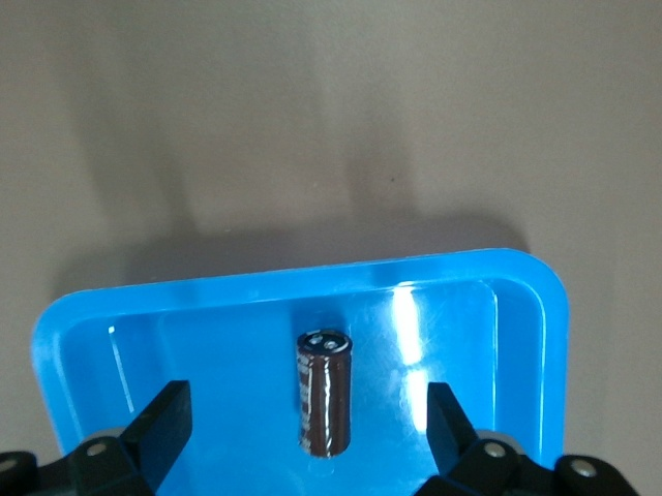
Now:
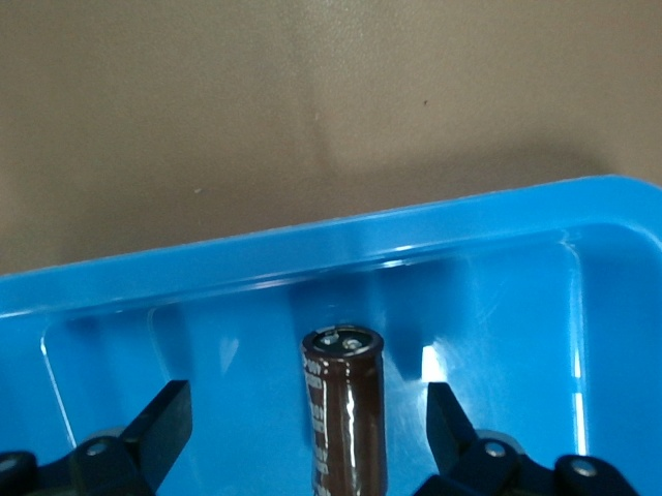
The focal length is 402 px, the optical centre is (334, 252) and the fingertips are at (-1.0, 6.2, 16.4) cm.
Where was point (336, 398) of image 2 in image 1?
[317, 381]
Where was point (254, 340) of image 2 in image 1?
[262, 336]
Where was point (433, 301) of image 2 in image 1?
[391, 316]
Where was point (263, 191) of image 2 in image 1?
[274, 233]
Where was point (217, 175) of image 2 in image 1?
[241, 220]
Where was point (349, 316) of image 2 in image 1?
[330, 322]
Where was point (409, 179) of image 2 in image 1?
[379, 230]
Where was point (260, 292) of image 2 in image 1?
[268, 305]
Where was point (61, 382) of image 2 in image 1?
[124, 357]
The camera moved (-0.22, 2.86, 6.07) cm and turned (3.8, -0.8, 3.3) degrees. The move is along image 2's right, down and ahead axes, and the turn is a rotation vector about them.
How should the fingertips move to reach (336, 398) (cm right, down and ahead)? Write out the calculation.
In image 1: (317, 381)
Lens distortion: small
Without the rotation = (317, 381) rotated by (-3.8, 0.8, -3.3) degrees = (331, 412)
Disparity in y = 412 - 398 = 14 px
Pixels from centre = 412 - 252 = 160 px
Depth = (focal length * move down - pixels from centre * move ahead) / disparity = (402 * 2.86 - 160 * 6.07) / 14 = (1149.72 - 971.2) / 14 = 178.52 / 14 = 12.8 cm
Right of the camera = (x - centre x) * depth / focal length = (336 - 334) * 12.8 / 402 = 0.1 cm
Down from the camera = (y - centre y) * depth / focal length = (398 - 252) * 12.8 / 402 = 4.6 cm
Offset = (right, down, depth) - fingertips = (0.1, 4.6, 12.8) - (-1.0, 6.2, 16.4) = (1.1, -1.6, -3.6) cm
Between the fingers? no
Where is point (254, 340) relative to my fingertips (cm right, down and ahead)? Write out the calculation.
In image 1: (262, 336)
Lens distortion: small
Without the rotation = (262, 336) rotated by (-3.8, 0.8, -3.3) degrees = (272, 368)
Disparity in y = 368 - 340 = 28 px
Pixels from centre = 368 - 252 = 116 px
Depth = (focal length * move down - pixels from centre * move ahead) / disparity = (402 * 2.86 - 116 * 6.07) / 28 = (1149.72 - 704.12) / 28 = 445.6 / 28 = 15.9 cm
Right of the camera = (x - centre x) * depth / focal length = (254 - 334) * 15.9 / 402 = -3.2 cm
Down from the camera = (y - centre y) * depth / focal length = (340 - 252) * 15.9 / 402 = 3.5 cm
Offset = (right, down, depth) - fingertips = (-3.2, 3.5, 15.9) - (-1.0, 6.2, 16.4) = (-2.2, -2.7, -0.5) cm
Between the fingers? no
